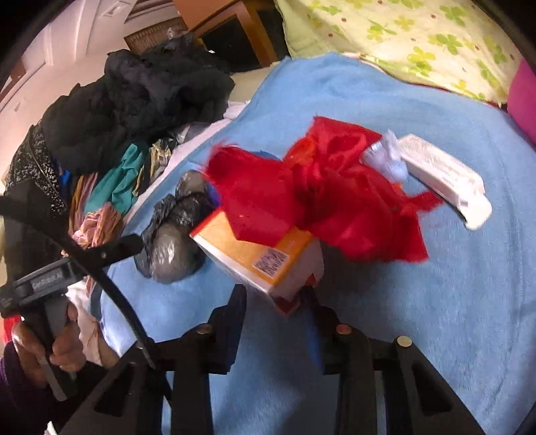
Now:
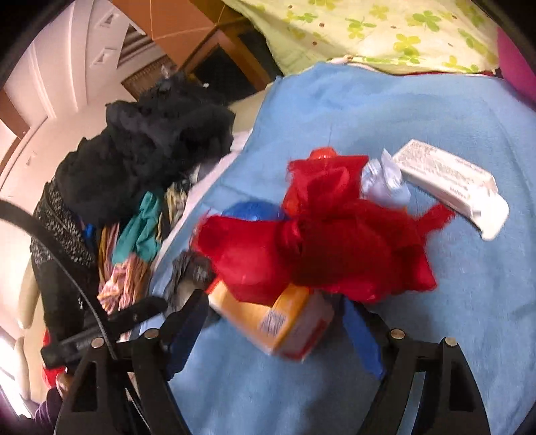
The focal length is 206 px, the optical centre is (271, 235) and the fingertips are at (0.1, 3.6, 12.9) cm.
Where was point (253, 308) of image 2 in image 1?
[249, 247]
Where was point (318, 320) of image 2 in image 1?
[309, 273]
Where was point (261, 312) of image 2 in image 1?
[258, 251]
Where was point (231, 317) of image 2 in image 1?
[223, 256]
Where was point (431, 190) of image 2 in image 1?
[424, 178]
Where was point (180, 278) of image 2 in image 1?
[162, 222]
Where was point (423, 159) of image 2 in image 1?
[420, 151]
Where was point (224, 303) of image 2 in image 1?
[215, 242]
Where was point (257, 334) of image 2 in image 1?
[252, 271]
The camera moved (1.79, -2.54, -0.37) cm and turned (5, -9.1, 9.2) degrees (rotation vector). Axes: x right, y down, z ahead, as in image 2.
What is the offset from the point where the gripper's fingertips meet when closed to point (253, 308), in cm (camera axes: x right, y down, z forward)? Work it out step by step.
Same point in image 1: (249, 247)
Lens distortion: small
Without the rotation = (249, 247) rotated by (-5, 9.1, -9.2) degrees = (285, 266)
Shift in y = 266 - 308 = -42 px
Pixels from centre = 266 - 235 = 31 px
Depth = (focal length * move down - pixels from centre * move ahead) / shift = (206 * (-2.54) - 31 * (-0.37)) / (-42) = (-523.24 - (-11.47)) / (-42) = -511.77 / (-42) = 12.2 cm
Right of the camera ~ -1.1 cm
Down from the camera ~ 4.5 cm
Offset = (right, down, depth) - fingertips = (-1.1, 4.5, 12.2) - (0.1, 3.6, 12.9) = (-1.2, 0.9, -0.7) cm
Between the fingers? yes
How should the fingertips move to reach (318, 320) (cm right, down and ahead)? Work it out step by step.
Same point in image 1: (309, 273)
Lens distortion: too large to triangulate
Estimated depth ~ 12.1 cm
Right of the camera ~ 3.0 cm
Down from the camera ~ 5.4 cm
Offset = (right, down, depth) - fingertips = (3.0, 5.4, 12.1) - (0.1, 3.6, 12.9) = (2.9, 1.8, -0.8) cm
Between the fingers? maybe
